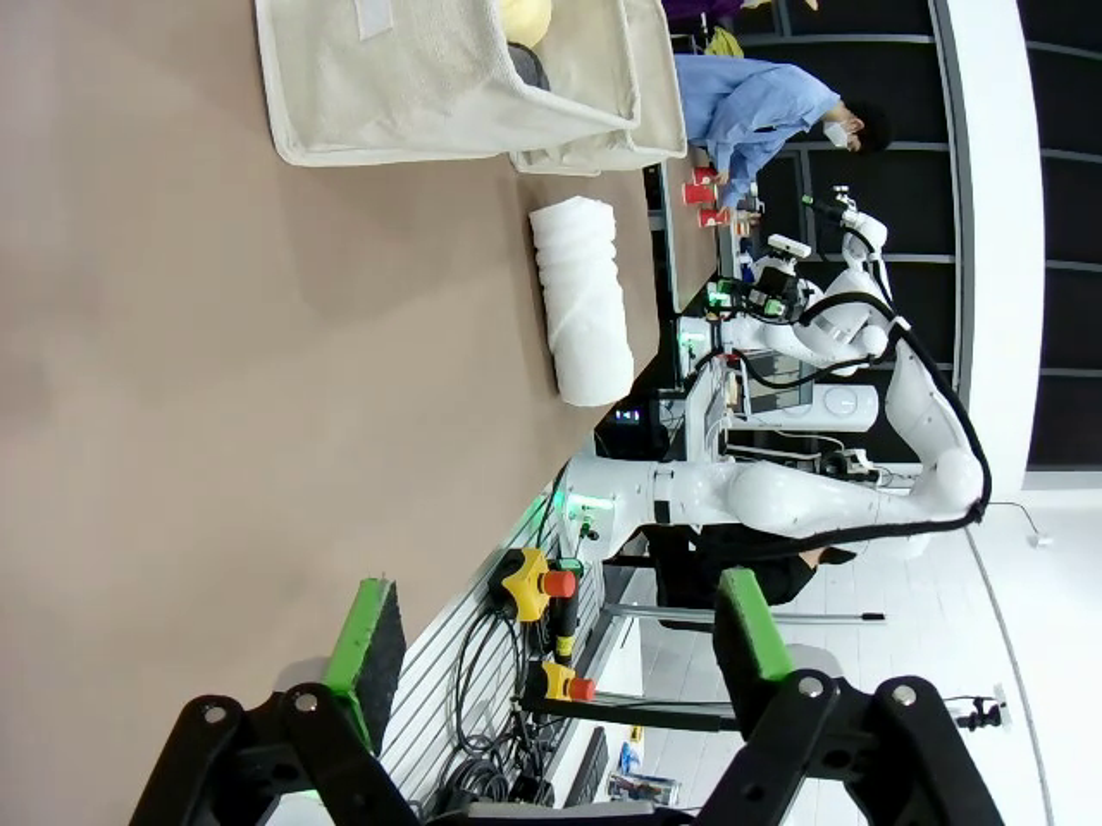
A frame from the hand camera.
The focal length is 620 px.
To pick up the white towel located at (575, 300), how wide is it across, in millimeters? No need to be exact. Reply in plain English.
Something like 78 mm.
distance from the white towel located at (575, 300) to the baskets located at (439, 76), in millimeters? No need to be exact. Reply in plain English.
Close to 354 mm.
Range to the white towel located at (575, 300), in millimeters? No need to be exact. Reply in plain English.
594 mm.
